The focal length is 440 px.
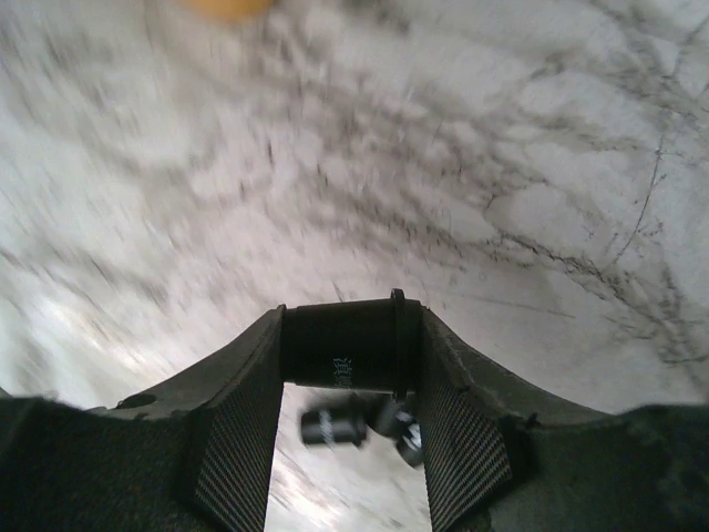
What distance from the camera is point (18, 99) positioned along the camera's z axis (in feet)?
1.02

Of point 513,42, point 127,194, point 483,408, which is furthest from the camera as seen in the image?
point 513,42

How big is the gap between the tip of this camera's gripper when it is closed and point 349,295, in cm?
16.4

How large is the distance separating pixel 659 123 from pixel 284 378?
1.175 feet

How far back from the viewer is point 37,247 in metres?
0.30

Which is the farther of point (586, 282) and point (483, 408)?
point (586, 282)

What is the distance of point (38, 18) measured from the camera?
314 mm

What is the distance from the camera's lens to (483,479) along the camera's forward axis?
0.215ft

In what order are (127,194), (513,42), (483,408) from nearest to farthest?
(483,408)
(127,194)
(513,42)

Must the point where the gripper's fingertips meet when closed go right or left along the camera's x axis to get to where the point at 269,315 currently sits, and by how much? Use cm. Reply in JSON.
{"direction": "left", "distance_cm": 2.1}

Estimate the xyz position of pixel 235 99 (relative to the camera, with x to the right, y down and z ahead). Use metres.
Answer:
(-0.089, -0.124, 0.317)

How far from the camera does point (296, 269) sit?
312 millimetres

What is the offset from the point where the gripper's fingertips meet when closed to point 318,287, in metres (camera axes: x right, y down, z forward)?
(-0.022, -0.004, 0.163)

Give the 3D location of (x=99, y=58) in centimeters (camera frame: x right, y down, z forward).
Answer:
(-18.8, -15.3, 31.4)

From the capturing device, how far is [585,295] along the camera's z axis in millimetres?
322

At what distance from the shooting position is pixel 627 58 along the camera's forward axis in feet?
1.11

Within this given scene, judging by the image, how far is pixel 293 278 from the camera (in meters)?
0.31

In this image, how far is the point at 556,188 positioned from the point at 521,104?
0.07 meters

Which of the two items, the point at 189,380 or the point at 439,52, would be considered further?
the point at 439,52

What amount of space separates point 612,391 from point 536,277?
0.10 m

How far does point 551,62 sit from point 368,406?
0.29m

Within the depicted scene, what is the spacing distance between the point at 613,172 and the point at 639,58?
9.5 cm

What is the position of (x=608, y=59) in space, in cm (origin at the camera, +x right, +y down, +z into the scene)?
(19.8, -16.4, 33.7)

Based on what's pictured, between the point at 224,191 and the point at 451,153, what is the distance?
16.9cm

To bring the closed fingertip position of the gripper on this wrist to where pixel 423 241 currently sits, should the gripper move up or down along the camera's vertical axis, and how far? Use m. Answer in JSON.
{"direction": "up", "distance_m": 0.038}

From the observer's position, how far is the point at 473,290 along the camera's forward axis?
0.32 meters
